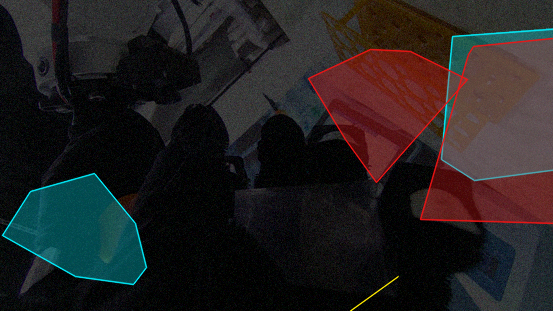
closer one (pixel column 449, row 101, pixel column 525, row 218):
pixel column 449, row 101
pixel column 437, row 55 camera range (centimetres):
24.9
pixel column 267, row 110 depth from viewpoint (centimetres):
116.8
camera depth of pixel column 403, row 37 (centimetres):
27.5
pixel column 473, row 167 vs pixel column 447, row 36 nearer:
pixel column 447, row 36
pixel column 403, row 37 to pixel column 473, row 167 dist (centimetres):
29.5
